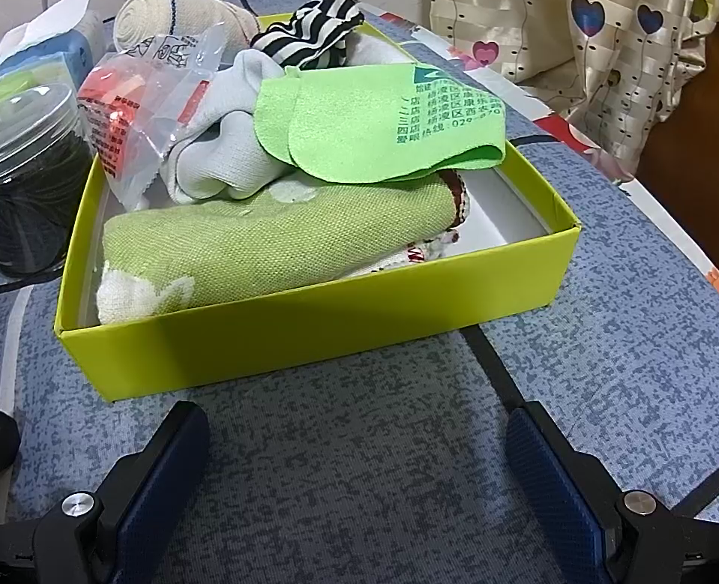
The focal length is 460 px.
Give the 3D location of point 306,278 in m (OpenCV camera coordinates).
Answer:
(-0.014, -0.003, 0.118)

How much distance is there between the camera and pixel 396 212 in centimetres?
12.2

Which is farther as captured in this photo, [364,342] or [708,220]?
[708,220]

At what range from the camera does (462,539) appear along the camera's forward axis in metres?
0.096

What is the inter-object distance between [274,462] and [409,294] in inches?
2.17

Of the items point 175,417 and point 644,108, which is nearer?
point 175,417

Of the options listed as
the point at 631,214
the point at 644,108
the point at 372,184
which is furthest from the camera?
the point at 644,108

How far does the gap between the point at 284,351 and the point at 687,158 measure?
0.916m

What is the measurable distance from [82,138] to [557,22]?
2.151 feet

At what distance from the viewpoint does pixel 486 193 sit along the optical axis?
0.574 feet

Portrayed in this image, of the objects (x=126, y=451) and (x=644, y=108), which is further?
(x=644, y=108)

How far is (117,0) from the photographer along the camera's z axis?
545mm

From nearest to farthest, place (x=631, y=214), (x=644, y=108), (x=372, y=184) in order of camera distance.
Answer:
(x=372, y=184), (x=631, y=214), (x=644, y=108)

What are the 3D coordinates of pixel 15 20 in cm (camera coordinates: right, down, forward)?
(-57.1, -45.2, 50.7)

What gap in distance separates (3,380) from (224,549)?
0.098 meters

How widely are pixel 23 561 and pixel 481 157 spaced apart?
0.133 metres

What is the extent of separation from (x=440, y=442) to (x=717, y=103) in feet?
2.870

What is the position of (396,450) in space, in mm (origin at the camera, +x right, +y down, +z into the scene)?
(9, 40, 112)

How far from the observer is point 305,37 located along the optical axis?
183 mm

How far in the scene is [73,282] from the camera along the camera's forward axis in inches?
4.42

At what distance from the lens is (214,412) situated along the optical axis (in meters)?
0.119

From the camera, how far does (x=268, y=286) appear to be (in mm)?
115

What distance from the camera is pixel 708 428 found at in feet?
0.339
